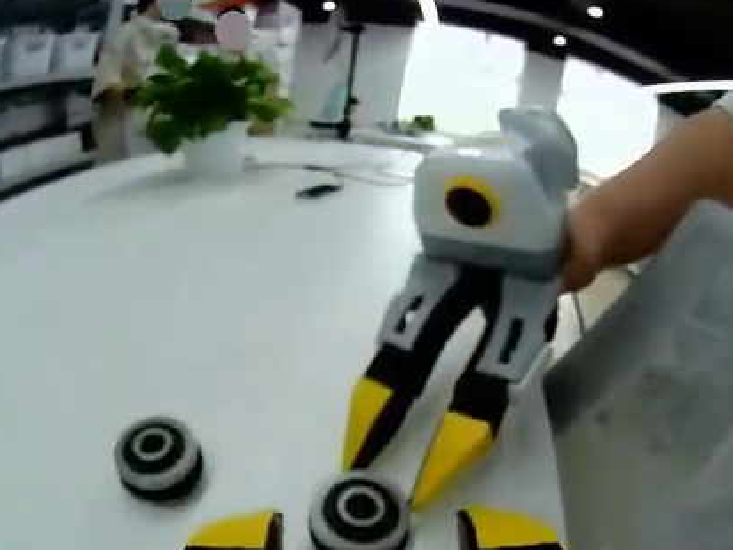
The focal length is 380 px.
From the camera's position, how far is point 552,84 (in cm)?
439.3

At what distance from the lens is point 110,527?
108mm

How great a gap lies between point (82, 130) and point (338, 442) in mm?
2914

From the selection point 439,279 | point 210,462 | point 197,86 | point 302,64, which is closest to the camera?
point 210,462

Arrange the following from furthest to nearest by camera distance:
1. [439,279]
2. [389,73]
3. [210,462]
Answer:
[389,73] > [439,279] > [210,462]

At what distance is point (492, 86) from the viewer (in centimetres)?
455.3

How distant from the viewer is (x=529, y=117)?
0.526 ft

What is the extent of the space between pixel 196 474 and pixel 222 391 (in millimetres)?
67

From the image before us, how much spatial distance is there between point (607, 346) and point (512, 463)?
12.1 centimetres

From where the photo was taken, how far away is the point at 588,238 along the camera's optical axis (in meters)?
0.22

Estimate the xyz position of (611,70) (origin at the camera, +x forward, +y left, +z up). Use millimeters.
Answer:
(4050, -3469, 3170)

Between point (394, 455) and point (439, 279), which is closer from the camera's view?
point (394, 455)

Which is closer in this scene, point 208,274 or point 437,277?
point 437,277

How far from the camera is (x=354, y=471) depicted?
0.482 ft

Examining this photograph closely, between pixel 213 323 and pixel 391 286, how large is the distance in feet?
0.55

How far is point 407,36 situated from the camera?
4494 millimetres

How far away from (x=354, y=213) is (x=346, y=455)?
0.46 metres

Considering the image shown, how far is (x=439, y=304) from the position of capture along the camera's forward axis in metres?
0.20

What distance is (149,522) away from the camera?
11.7cm

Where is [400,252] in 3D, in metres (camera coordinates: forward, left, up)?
(0.447, -0.040, 0.027)

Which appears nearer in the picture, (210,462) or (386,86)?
(210,462)

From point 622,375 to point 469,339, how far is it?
4.92 inches

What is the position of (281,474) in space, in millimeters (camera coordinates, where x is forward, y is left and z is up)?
(157, 41, -93)
